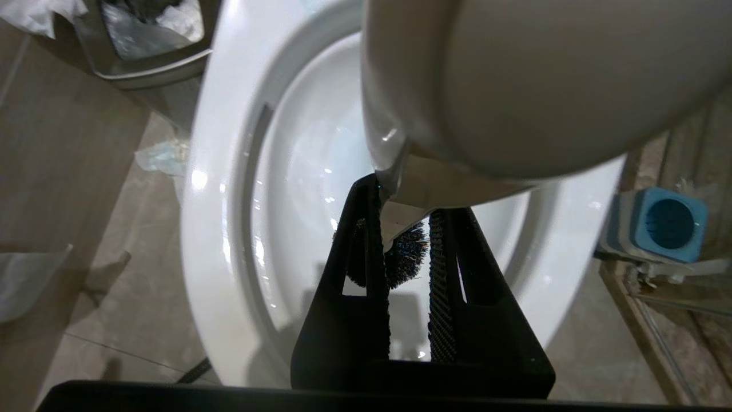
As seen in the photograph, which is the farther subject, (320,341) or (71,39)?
(71,39)

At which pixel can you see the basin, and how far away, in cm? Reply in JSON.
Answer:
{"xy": [229, 199], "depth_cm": 31.1}

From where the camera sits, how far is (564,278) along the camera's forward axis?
316 mm

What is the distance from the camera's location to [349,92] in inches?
17.59

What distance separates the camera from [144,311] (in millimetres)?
687

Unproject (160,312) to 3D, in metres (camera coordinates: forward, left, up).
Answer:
(0.689, 0.387, -0.205)

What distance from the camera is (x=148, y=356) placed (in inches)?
26.73

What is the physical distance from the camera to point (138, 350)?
2.229 feet

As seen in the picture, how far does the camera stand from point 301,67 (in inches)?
14.95

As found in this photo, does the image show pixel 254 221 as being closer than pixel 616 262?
Yes

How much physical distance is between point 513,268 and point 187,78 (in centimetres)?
44.2

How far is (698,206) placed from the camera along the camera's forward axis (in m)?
0.56

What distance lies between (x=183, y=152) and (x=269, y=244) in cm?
44.6

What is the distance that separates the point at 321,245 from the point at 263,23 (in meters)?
0.24

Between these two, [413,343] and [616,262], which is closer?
[413,343]

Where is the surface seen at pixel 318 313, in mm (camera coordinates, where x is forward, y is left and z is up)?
(81, 11, -24)

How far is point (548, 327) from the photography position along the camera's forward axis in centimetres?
31.0

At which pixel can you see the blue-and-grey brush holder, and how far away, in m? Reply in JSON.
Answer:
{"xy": [664, 223], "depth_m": 0.575}

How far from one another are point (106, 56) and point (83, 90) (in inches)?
6.99
